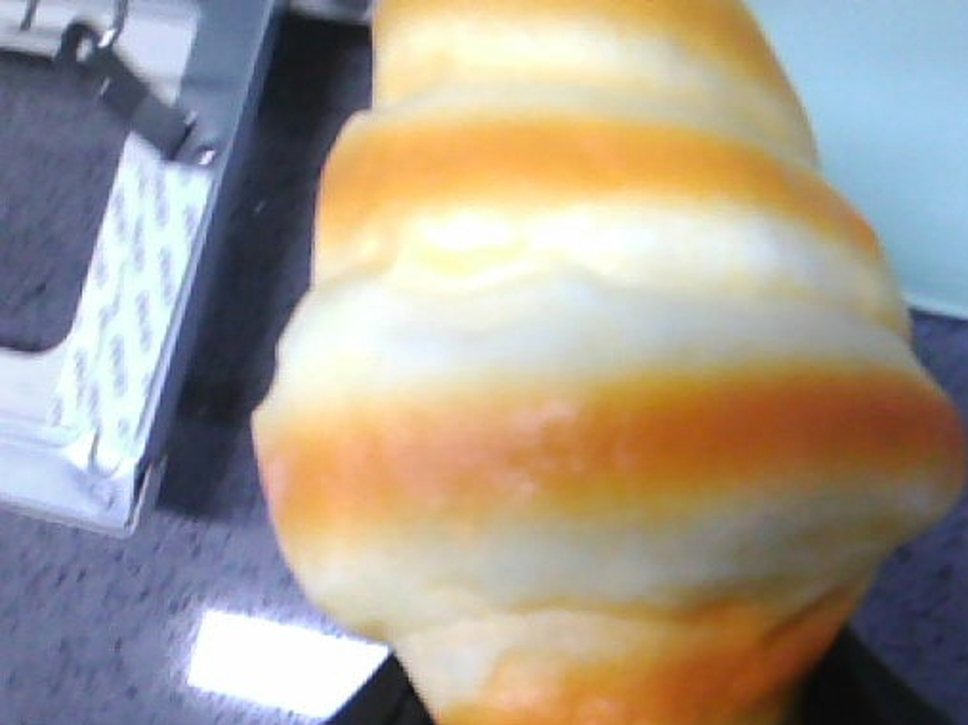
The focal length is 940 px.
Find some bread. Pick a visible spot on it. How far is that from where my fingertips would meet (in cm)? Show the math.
Where the fingertips would meet: pixel (629, 693), depth ≈ 11.7 cm
Bread: pixel (613, 420), depth ≈ 8.1 cm
Ahead = object depth − fingertip depth = 8.1 − 11.7 = -3.6 cm
Right of the fingertips ≈ -0.2 cm
Down from the fingertips ≈ -3.3 cm
Distance = √(ahead² + right² + down²) = √((-3.6)² + (-0.2)² + (-3.3)²) = 4.9 cm
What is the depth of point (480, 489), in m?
0.082
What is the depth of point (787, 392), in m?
0.085
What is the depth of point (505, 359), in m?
0.084
